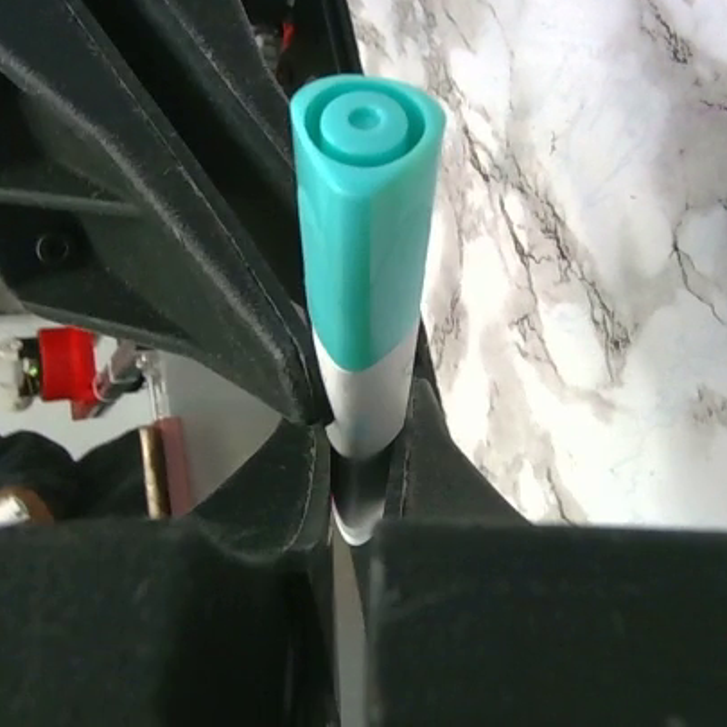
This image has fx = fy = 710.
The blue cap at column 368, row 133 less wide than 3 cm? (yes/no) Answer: Yes
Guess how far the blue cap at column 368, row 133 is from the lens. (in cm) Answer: 6.7 cm
